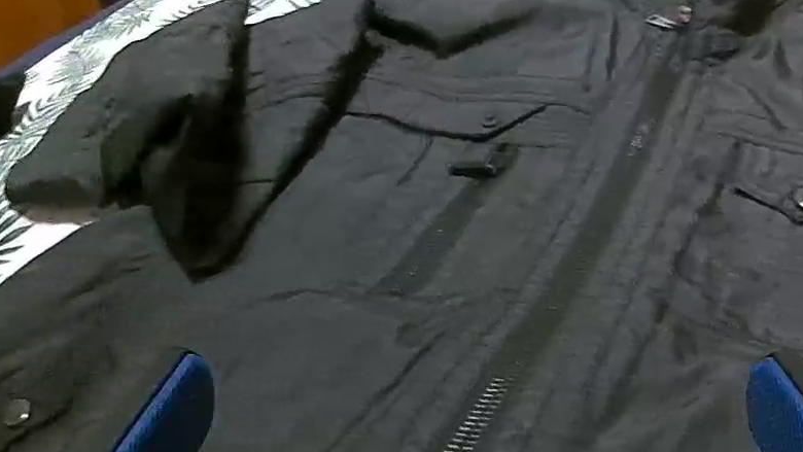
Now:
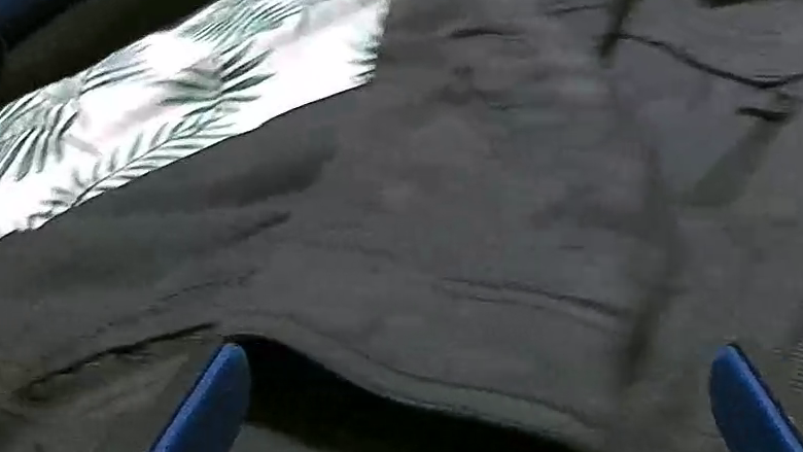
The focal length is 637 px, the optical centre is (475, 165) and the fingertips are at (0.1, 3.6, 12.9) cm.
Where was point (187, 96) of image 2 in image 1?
out of view
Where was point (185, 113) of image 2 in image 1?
out of view
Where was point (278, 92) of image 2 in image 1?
[33, 241]
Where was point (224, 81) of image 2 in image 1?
out of view
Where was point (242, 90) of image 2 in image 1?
[6, 243]
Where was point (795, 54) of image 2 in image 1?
[525, 91]
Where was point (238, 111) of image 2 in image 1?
[3, 264]
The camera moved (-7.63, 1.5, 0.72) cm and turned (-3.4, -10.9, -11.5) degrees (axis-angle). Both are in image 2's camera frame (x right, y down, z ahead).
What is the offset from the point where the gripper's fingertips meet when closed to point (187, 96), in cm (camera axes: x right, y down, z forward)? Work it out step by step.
Same point in image 1: out of view, so can't triangulate
Depth by eye ≈ 32.3 cm
Right of the camera ≈ -15.8 cm
Down from the camera ≈ -3.8 cm
From the fingertips = (right, down, depth) − fingertips = (-15.8, -3.8, 32.3) − (0.1, 3.6, 12.9) = (-15.9, -7.4, 19.4) cm
Between the fingers? no
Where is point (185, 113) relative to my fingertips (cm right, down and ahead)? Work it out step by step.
Same point in image 1: out of view, so can't triangulate
Depth by eye ≈ 31.0 cm
Right of the camera ≈ -15.3 cm
Down from the camera ≈ -2.7 cm
From the fingertips = (right, down, depth) − fingertips = (-15.3, -2.7, 31.0) − (0.1, 3.6, 12.9) = (-15.4, -6.3, 18.1) cm
Between the fingers? no
